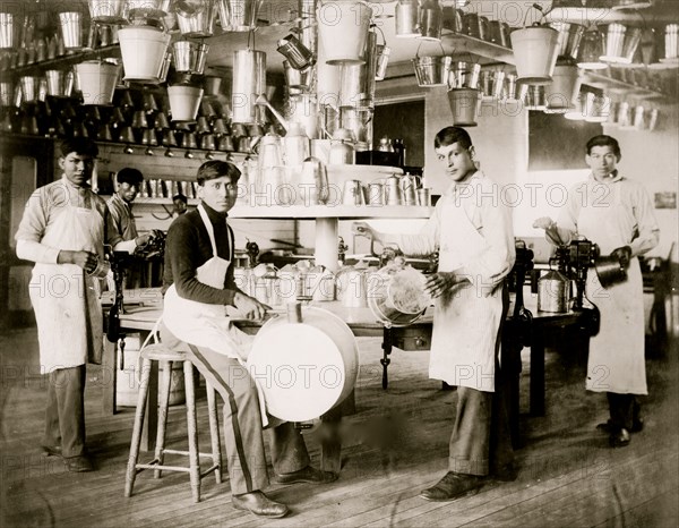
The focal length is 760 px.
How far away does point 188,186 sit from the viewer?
958 centimetres

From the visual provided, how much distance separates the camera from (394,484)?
142 inches

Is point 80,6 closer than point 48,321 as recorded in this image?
No

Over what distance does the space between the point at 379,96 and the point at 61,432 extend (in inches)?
252

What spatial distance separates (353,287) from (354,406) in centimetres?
145

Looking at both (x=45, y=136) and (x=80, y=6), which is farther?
(x=45, y=136)

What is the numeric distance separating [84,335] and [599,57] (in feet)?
10.5

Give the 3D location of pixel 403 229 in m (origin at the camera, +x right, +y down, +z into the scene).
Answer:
(0.70, -0.38, 8.36)

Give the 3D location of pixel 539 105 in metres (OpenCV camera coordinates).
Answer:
(1.27, -1.00, 4.85)

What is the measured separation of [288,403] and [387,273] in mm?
787

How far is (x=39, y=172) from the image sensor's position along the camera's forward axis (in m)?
8.13

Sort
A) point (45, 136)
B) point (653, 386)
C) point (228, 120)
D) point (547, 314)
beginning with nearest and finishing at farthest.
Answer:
point (547, 314) → point (653, 386) → point (45, 136) → point (228, 120)

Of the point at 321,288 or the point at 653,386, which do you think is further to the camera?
the point at 653,386

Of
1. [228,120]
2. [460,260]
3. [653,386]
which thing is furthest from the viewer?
[228,120]

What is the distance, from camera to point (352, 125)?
14.2 feet

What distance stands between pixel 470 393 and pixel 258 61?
2054mm

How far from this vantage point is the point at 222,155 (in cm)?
1041

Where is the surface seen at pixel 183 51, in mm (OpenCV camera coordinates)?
(-875, -1194, 4293)

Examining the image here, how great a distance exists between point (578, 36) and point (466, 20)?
0.72m

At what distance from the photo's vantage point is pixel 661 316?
17.5ft

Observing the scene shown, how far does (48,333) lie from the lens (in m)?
3.71

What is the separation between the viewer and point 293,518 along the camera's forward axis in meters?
3.13

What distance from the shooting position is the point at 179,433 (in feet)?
14.2
